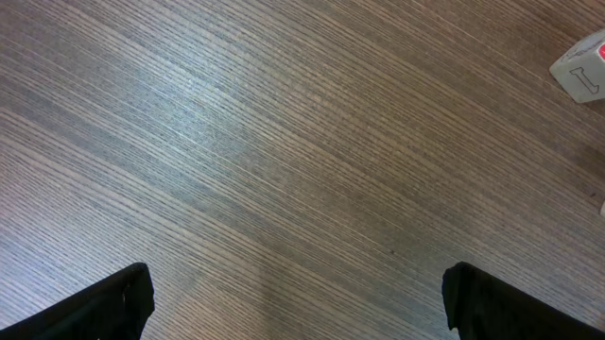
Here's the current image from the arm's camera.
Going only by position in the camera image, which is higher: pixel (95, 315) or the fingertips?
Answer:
In the camera image, the fingertips appear higher than pixel (95, 315).
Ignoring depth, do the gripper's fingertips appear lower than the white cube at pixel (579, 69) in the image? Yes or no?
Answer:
Yes.
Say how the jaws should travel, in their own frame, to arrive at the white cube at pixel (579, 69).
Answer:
The hand-frame displacement from the fingertips to the white cube at pixel (579, 69) is 160 mm to the right, 48 mm up and 113 mm forward.
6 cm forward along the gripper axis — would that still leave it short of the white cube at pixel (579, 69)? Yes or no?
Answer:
Yes.
